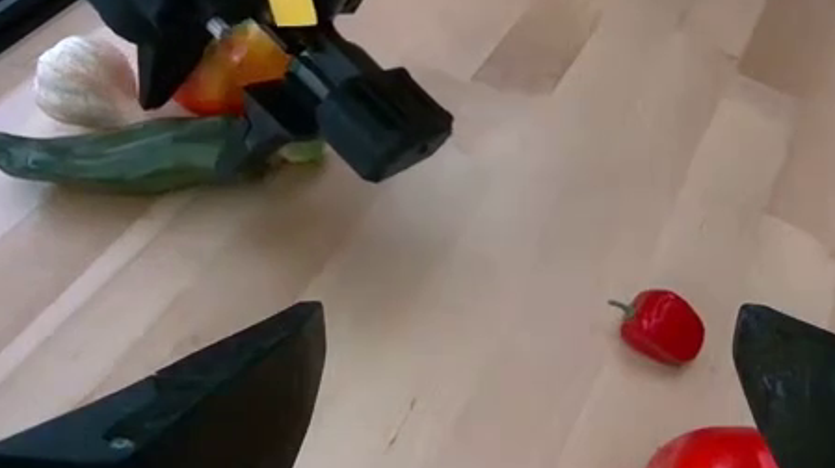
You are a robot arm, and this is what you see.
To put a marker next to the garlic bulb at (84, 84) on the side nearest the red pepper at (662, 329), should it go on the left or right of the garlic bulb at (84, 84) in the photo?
Right
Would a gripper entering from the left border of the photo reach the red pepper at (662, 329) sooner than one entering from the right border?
No
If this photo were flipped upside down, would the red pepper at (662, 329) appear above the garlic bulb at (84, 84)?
Yes
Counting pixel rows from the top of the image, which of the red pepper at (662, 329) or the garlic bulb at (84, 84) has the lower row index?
The garlic bulb
